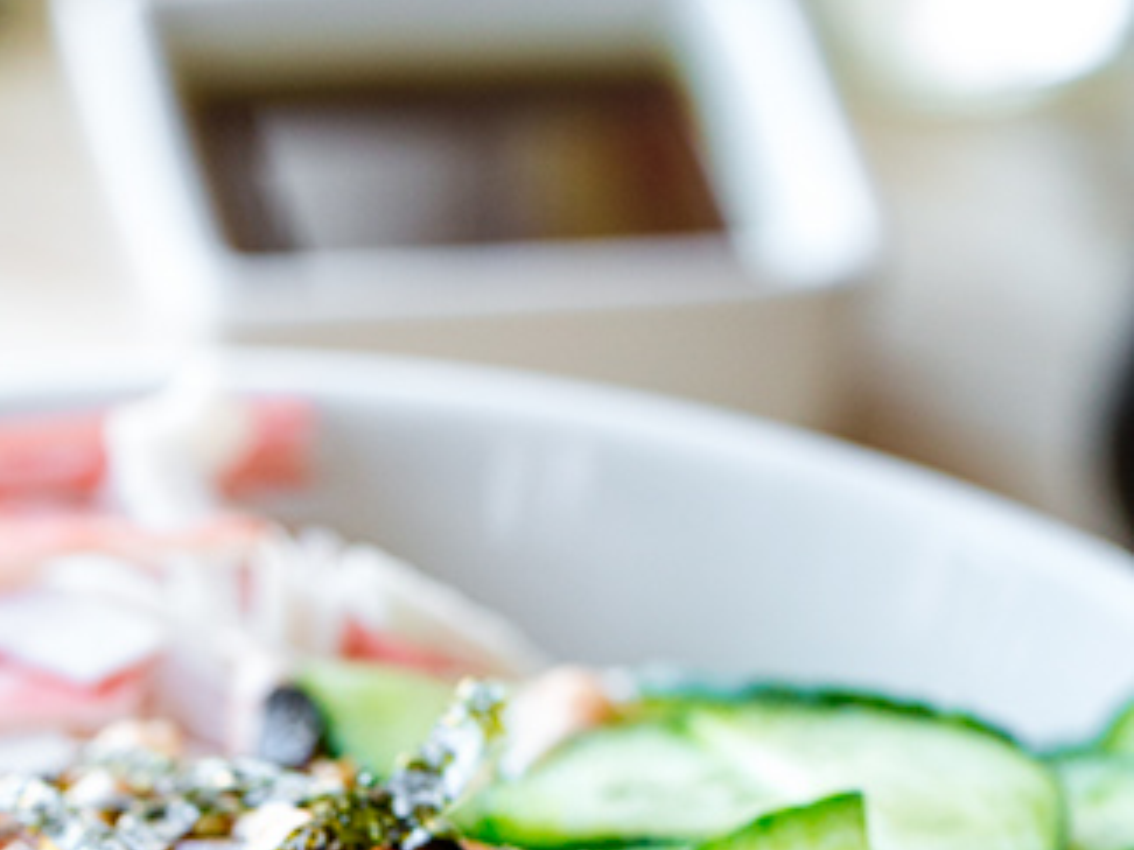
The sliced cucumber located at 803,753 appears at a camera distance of 33.9 cm.
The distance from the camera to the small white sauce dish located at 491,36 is 53.5 cm.
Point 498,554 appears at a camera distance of 38.1 cm.
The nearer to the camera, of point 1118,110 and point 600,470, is point 600,470.
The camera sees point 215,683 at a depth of 35.8 cm.
